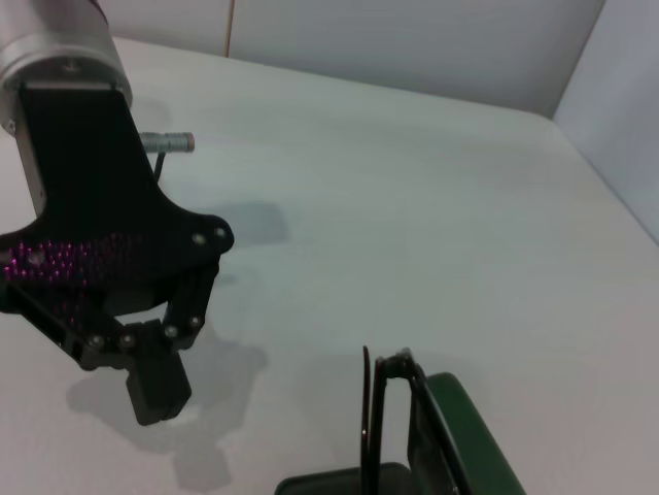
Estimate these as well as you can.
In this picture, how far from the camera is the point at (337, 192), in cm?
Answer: 50.6 cm.
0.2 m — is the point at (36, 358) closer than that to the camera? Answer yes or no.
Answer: No.
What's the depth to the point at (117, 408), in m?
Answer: 0.304 m.
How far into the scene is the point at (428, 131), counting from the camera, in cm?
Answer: 64.0 cm.
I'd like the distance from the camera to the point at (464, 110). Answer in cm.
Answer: 71.0 cm.
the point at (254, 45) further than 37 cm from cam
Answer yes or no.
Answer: Yes.
